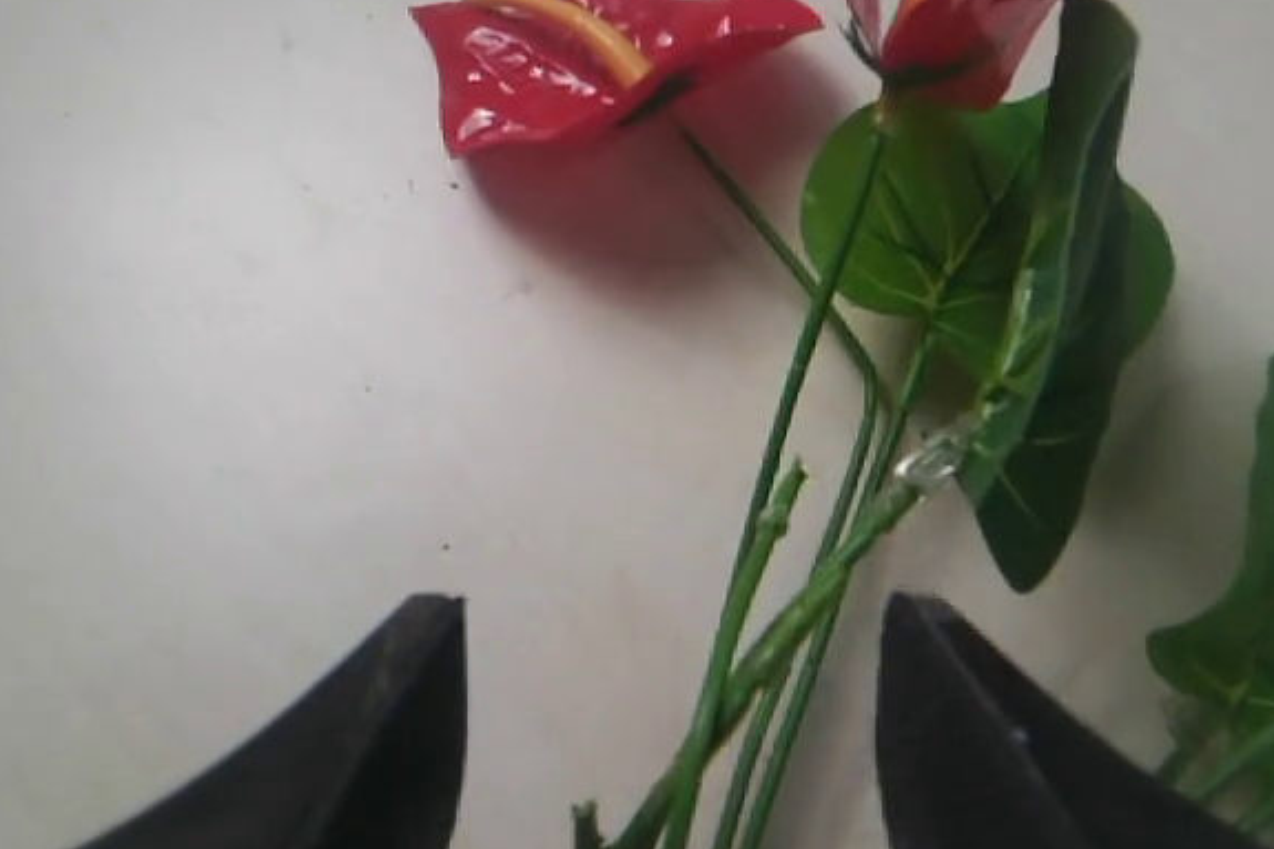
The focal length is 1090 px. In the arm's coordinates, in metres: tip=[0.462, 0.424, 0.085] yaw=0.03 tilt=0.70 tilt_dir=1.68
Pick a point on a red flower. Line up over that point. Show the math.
Red flower: at (539, 67)
Where the gripper would land: (698, 717)
Error right in the image ~ -0.036 m
Error up in the image ~ 0.137 m
Image right, in the arm's axes = (cos(yaw), sin(yaw)) = (cos(0.03), sin(0.03)) = (1.000, 0.030)
Image up, in the arm's axes = (-sin(yaw), cos(yaw)) = (-0.030, 1.000)
Move = error right * image right + error up * image up = -0.036 * (1.000, 0.030) + 0.137 * (-0.030, 1.000) = (-0.040, 0.136) m
Goal = tip + move = (0.462, 0.424) + (-0.040, 0.136) = (0.422, 0.560) m
Distance to move = sqrt((-0.040)**2 + 0.136**2) = 0.142 m
Already lined up (within 0.02 m)? 0.142 >= 0.02, so no
